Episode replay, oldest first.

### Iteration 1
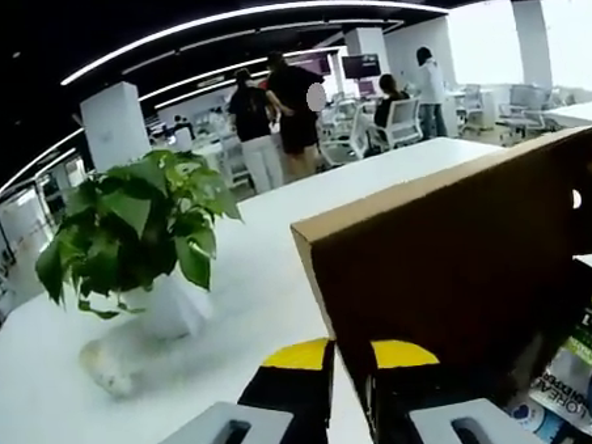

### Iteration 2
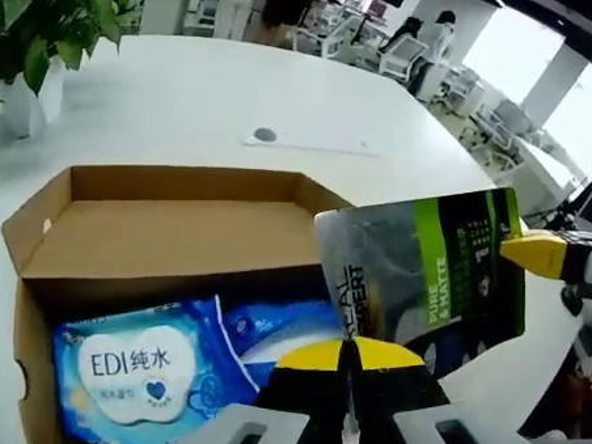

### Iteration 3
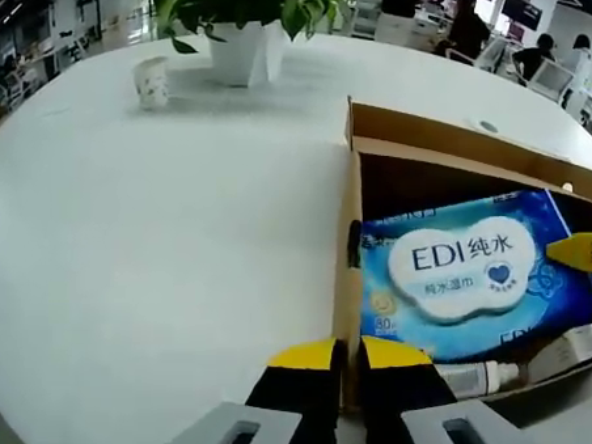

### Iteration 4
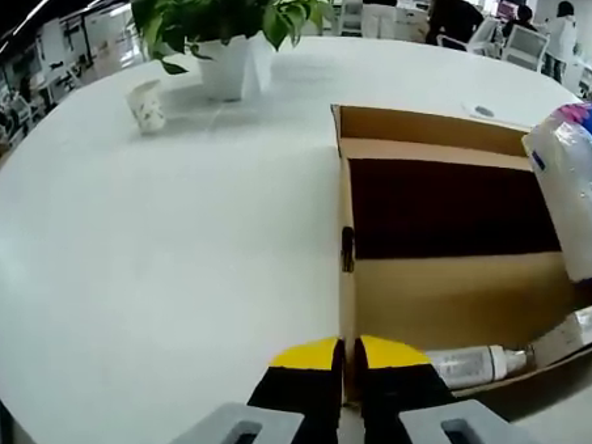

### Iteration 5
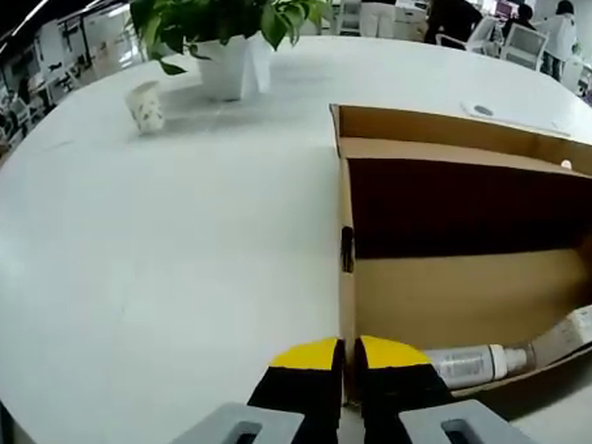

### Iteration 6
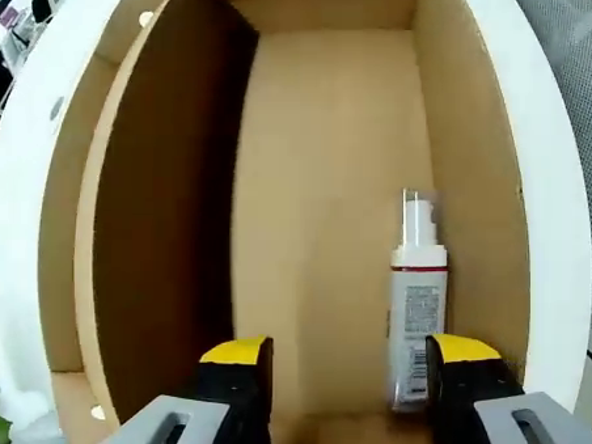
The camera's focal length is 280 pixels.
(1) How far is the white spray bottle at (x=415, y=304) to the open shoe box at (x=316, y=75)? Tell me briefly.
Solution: Just about 0.16 m.
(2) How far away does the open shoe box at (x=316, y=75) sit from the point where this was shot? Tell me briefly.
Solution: 0.18 m from the camera.
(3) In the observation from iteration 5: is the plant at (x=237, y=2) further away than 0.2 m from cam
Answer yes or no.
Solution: yes
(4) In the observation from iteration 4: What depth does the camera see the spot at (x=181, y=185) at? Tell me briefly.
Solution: Estimated at 0.33 m.
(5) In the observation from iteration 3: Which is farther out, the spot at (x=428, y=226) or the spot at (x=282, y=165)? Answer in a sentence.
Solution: The spot at (x=282, y=165) is farther.
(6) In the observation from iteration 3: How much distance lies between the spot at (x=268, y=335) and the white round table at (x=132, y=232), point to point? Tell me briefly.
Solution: Approximately 0.17 m.
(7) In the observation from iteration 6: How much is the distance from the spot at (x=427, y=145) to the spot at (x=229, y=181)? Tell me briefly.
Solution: About 0.13 m.
